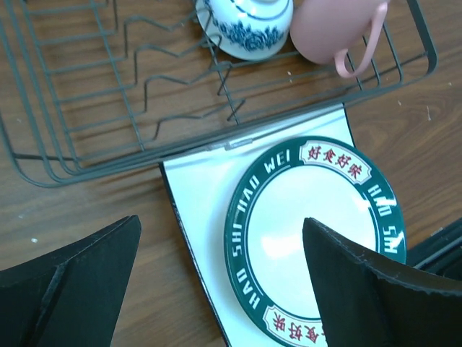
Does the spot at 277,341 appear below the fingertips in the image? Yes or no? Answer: Yes.
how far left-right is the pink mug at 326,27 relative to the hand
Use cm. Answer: Approximately 11.2 cm to the right.
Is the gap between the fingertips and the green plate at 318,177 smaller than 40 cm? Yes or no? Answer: Yes.
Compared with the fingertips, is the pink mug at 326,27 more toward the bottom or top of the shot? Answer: The pink mug at 326,27 is nearer the top of the shot than the fingertips.
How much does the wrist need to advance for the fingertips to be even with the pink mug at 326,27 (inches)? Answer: Close to 9.8 in.
